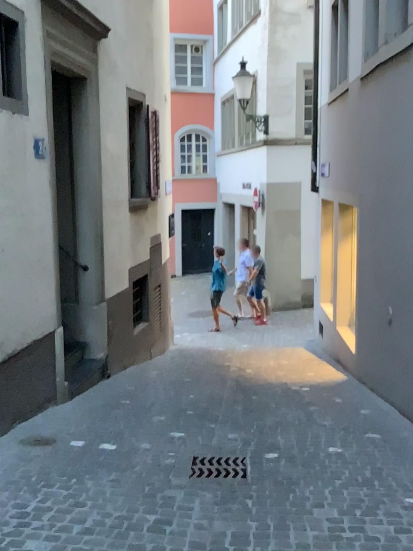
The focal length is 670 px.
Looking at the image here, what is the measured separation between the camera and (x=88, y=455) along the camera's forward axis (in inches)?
170

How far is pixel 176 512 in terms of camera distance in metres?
3.50

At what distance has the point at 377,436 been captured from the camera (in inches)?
193

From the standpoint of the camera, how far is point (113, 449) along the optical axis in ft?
14.7

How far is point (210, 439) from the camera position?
15.8 feet

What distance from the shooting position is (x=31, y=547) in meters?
3.01

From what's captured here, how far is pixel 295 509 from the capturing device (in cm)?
356

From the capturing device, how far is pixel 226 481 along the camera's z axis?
13.1ft

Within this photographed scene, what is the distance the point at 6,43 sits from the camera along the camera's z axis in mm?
4896
